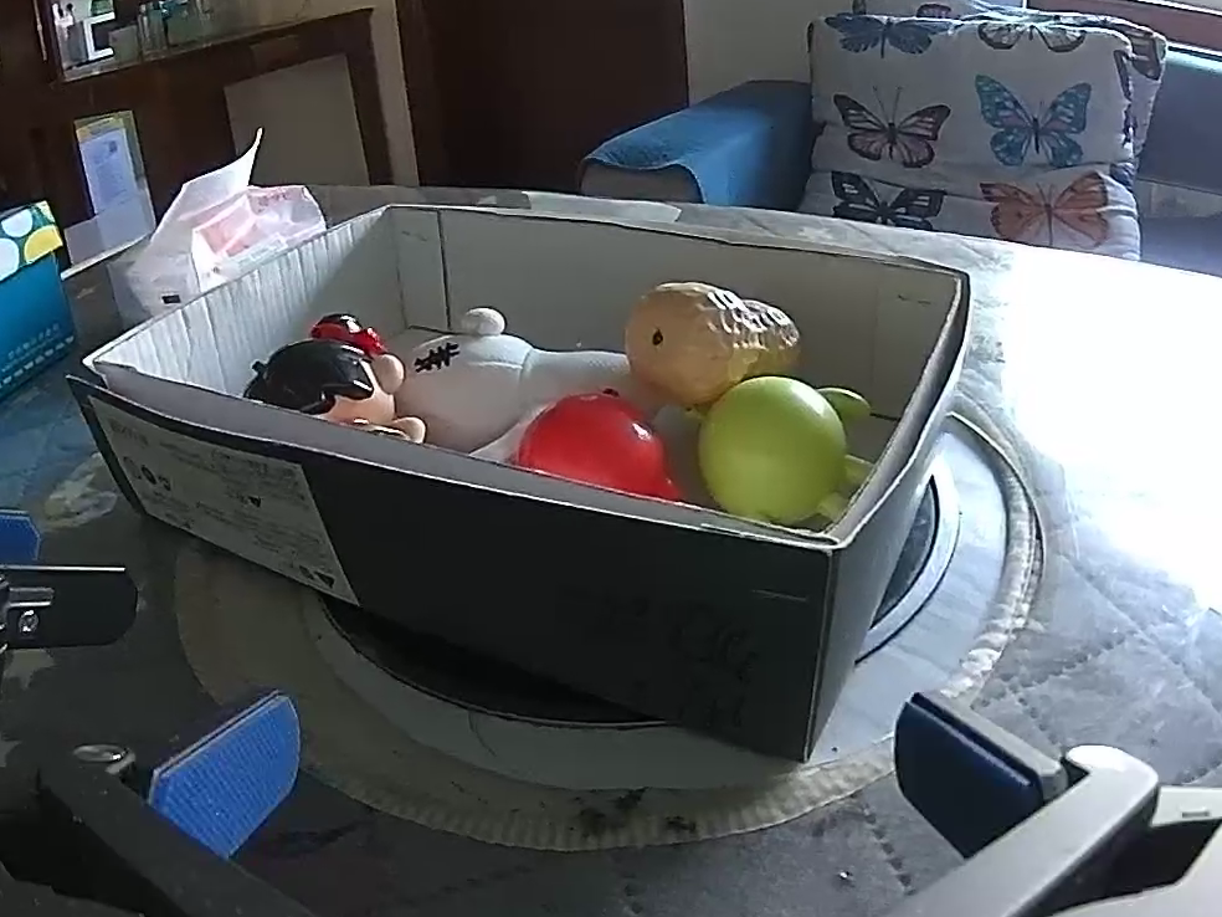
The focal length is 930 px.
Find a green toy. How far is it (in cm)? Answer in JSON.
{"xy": [779, 462], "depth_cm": 28.5}
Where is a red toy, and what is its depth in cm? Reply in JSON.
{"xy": [592, 440], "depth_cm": 28.3}
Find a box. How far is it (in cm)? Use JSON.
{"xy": [709, 620], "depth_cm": 21.1}
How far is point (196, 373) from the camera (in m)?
0.353
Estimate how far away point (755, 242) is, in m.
0.362
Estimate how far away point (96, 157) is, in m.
3.462
